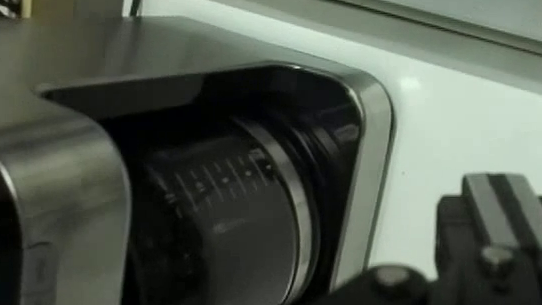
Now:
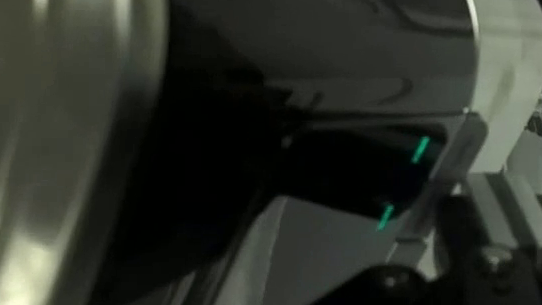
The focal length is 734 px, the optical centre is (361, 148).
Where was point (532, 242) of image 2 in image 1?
on the gripper
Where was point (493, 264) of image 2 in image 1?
on the gripper
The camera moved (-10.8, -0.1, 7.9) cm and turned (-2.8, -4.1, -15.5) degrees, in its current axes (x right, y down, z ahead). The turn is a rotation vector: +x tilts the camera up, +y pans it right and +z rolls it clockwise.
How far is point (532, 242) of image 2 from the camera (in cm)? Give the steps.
In image 1: it moves with the camera, so can't triangulate
Depth by eye ≈ 13.9 cm
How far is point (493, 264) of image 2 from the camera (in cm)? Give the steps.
In image 1: it moves with the camera, so can't triangulate
Depth by eye ≈ 12.7 cm
